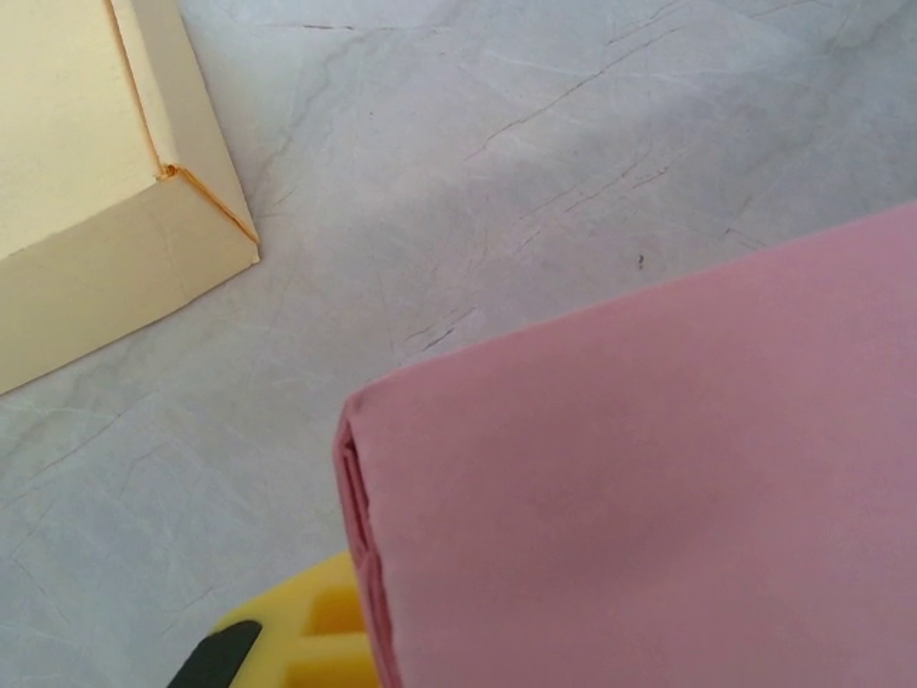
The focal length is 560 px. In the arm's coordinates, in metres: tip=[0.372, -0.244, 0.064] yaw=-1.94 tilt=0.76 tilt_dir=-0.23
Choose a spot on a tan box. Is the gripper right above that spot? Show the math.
Tan box: at (125, 221)
Spot straight below the gripper: (479, 544)
Gap right in the image ≈ -0.079 m
Gap up in the image ≈ 0.074 m
Image right, in the arm's axes = (cos(yaw), sin(yaw)) = (cos(-1.94), sin(-1.94)) = (-0.361, -0.933)
Image up, in the arm's axes = (-sin(yaw), cos(yaw)) = (0.933, -0.361)
Move = gap right × image right + gap up × image up = -0.079 × (-0.361, -0.933) + 0.074 × (0.933, -0.361) = (0.098, 0.047) m
Target = tip + move = (0.372, -0.244) + (0.098, 0.047) = (0.470, -0.197) m
Distance to move = √(0.098² + 0.047²) = 0.109 m
Lined up (within 0.02 m)? 0.109 ≥ 0.02, so no
